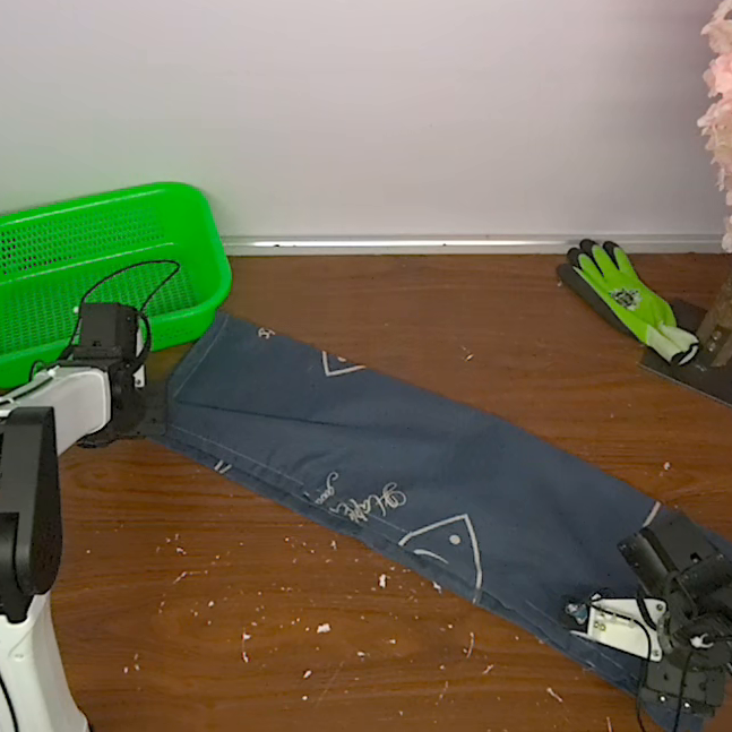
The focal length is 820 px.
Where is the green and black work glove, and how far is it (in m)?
(649, 320), 1.118 m
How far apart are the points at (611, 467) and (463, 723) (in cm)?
35.2
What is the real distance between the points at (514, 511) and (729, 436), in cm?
31.2
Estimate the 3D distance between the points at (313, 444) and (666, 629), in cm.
43.5
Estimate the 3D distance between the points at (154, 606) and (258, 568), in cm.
11.9
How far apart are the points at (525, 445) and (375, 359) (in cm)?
22.6
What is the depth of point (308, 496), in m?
0.96
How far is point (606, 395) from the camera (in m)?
1.06
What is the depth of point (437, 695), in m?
0.83
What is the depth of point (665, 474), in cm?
99.1
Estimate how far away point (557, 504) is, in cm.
93.5
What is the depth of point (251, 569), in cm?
92.3
